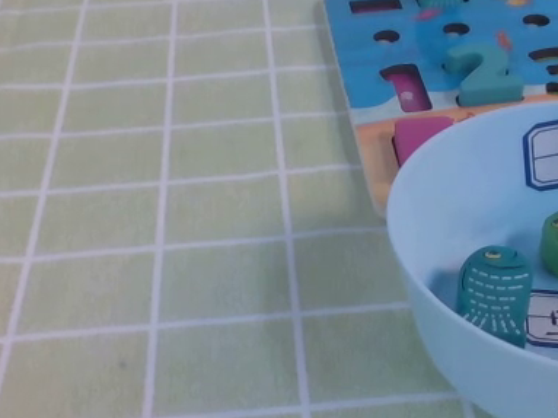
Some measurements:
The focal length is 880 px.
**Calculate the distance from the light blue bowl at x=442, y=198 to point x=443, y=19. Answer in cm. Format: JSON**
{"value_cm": 17.1}

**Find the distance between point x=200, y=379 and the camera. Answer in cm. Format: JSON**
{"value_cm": 26.0}

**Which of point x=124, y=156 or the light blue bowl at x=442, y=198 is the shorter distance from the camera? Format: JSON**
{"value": "light blue bowl at x=442, y=198"}

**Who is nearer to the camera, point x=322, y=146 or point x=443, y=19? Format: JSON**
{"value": "point x=322, y=146"}

